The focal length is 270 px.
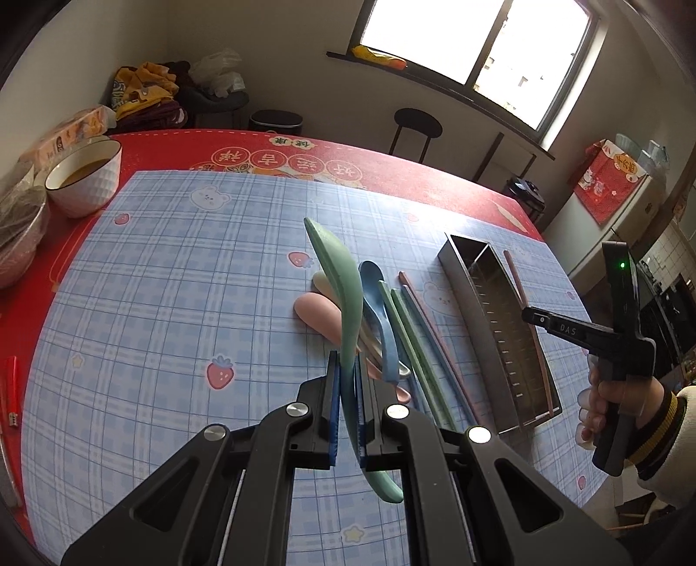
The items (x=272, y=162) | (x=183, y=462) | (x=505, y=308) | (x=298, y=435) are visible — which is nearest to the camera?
(x=183, y=462)

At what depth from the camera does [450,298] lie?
13.29 inches

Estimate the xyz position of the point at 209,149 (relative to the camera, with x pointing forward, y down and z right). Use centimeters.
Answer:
(41.6, -26.9, -26.2)

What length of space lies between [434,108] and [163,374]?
144.8 centimetres

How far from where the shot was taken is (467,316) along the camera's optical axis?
31.2 centimetres

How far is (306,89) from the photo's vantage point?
3.120 ft

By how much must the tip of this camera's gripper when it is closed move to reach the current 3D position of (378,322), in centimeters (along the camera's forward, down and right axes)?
(12.5, -0.3, 3.2)

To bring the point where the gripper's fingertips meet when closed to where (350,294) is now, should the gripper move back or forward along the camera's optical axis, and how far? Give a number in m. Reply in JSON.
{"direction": "back", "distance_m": 0.021}

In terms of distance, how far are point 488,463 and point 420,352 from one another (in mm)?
227

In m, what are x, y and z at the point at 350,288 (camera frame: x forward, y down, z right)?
(0.109, -0.001, 0.002)

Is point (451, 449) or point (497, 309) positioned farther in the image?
point (497, 309)

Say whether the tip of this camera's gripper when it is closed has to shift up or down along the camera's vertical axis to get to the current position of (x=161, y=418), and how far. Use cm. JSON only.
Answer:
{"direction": "down", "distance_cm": 7.0}

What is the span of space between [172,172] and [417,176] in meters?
0.503

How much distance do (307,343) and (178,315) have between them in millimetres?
131

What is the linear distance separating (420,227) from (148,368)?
0.420m

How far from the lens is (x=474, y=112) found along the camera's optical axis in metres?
1.070

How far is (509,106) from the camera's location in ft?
3.739

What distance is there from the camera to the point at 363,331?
0.262 m

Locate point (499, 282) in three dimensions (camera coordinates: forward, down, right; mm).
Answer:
(353, -10, 230)

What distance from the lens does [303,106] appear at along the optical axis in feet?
3.326

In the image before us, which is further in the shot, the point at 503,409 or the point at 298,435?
the point at 503,409

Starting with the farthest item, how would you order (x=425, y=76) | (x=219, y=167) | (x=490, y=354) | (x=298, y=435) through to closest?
(x=425, y=76)
(x=219, y=167)
(x=490, y=354)
(x=298, y=435)

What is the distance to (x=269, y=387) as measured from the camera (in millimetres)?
210

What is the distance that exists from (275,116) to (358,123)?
404mm

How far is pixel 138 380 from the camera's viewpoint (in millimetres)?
171

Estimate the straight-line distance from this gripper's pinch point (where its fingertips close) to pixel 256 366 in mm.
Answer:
120

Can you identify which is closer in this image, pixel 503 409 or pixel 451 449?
pixel 451 449
